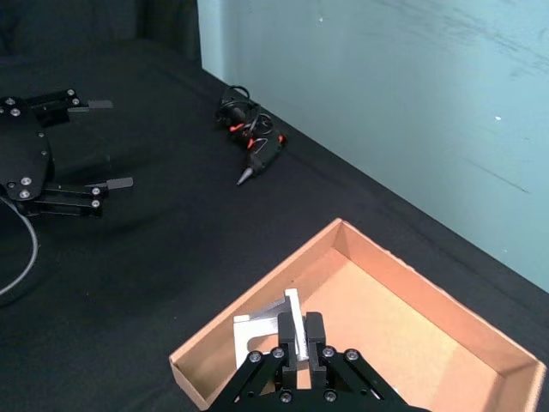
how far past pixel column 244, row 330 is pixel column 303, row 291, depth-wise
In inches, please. 5.9 inches farther.
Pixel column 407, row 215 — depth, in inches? It's 16.3 inches away.
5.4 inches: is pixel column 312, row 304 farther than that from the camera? yes
